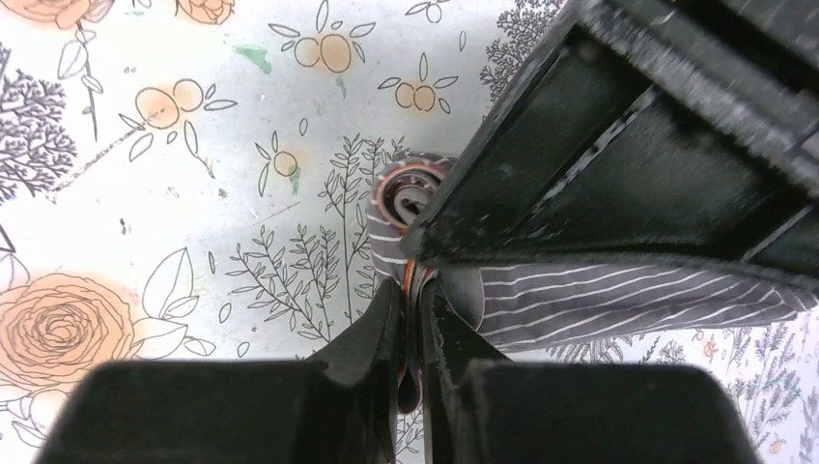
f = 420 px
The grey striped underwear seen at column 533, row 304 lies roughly 6.5 centimetres from the fingertips.
